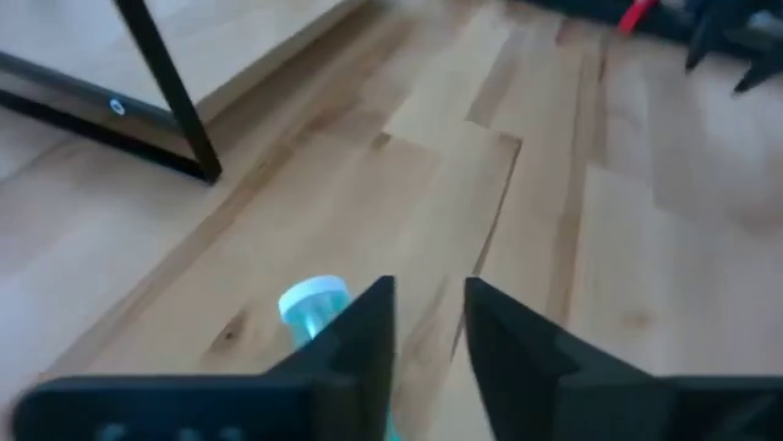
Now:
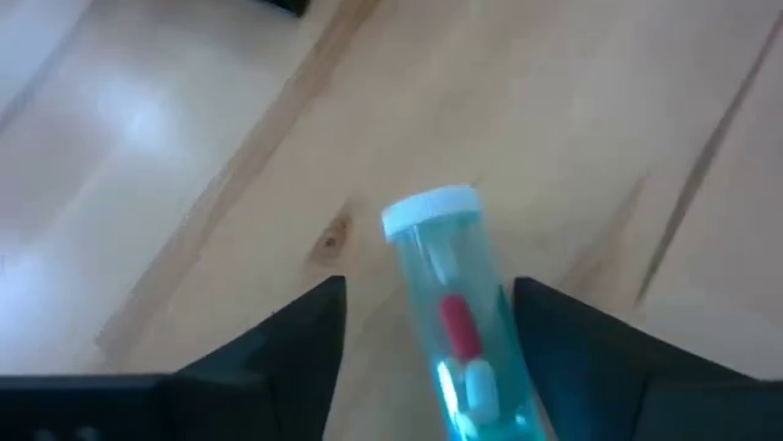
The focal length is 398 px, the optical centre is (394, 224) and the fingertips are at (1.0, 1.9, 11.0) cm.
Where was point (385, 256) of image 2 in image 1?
[276, 338]
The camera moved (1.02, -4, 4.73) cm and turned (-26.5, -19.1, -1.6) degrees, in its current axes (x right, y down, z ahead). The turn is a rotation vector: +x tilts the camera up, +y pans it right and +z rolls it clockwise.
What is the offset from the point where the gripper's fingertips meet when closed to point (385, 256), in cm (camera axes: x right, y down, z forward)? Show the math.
In image 1: (276, 338)
Lens distortion: small
Corrected for the turn = (276, 338) rotated by (26.5, 19.1, 1.6) degrees = (415, 146)
Shift in y = 146 - 256 = -110 px
Pixels from centre = 146 - 224 = -78 px
Depth = (focal length * move down - pixels from centre * move ahead) / shift = (398 * (-4) - (-78) * 4.73) / (-110) = (-1592 - (-368.94)) / (-110) = -1223.06 / (-110) = 11.1 cm
Right of the camera = (x - centre x) * depth / focal length = (385 - 394) * 11.1 / 398 = -0.3 cm
Down from the camera = (y - centre y) * depth / focal length = (256 - 224) * 11.1 / 398 = 0.9 cm
Offset = (right, down, depth) - fingertips = (-0.3, 0.9, 11.1) - (1.0, 1.9, 11.0) = (-1.3, -1.0, 0.1) cm
Between the fingers? yes
